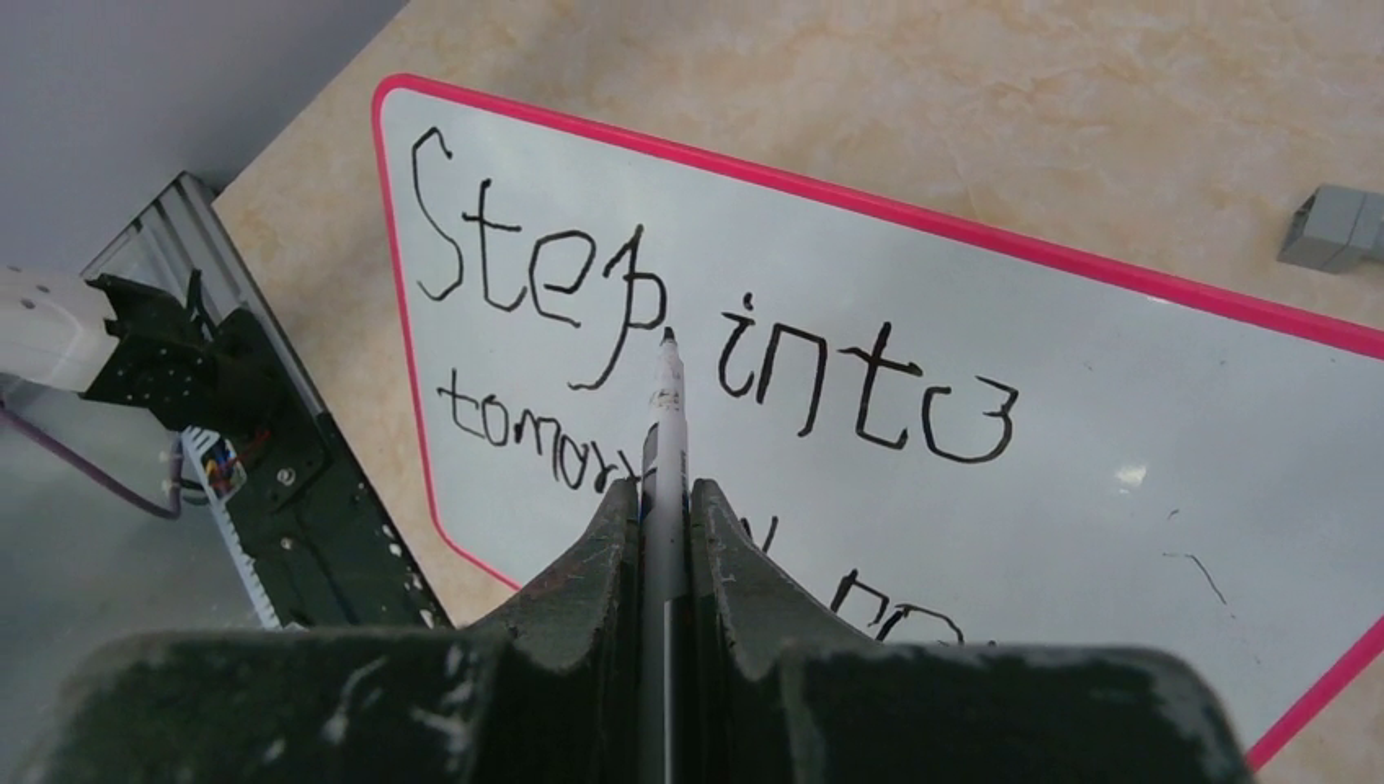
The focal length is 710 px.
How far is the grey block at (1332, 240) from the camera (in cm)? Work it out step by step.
Actual size ≈ 4.3 cm
Edges: (1328, 271), (1341, 189)
Size in pixels = sqrt((1341 - 1328)^2 + (271 - 189)^2) = 83 px
Depth = focal length * actual size / size in pixels = 710 * 4.3 / 83 = 36.8 cm
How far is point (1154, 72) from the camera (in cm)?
44.4
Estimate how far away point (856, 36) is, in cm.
52.1
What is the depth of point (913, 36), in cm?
50.6
